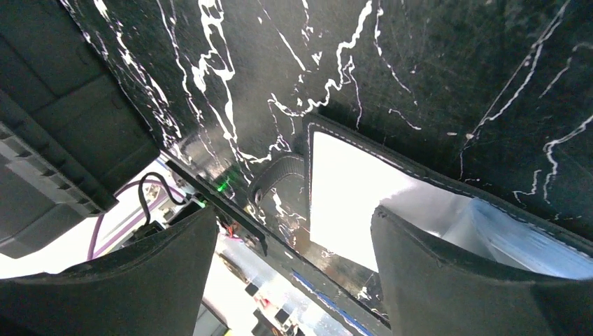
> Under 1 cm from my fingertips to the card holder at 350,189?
Nope.
